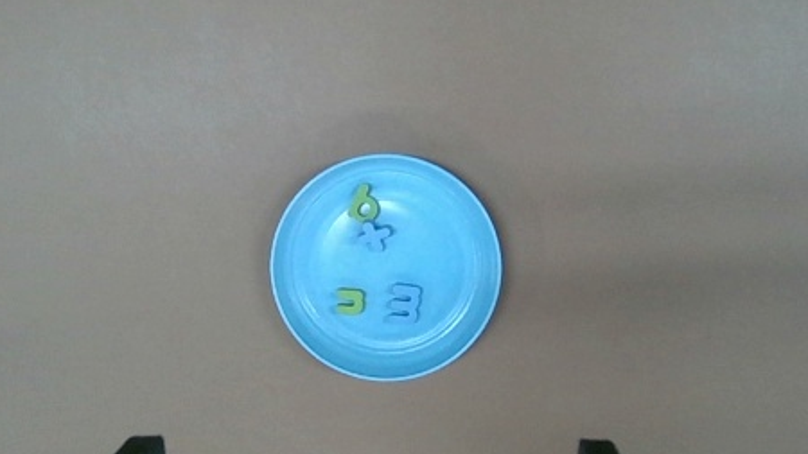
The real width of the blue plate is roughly 20.1 cm.
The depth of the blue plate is 61.6 cm.
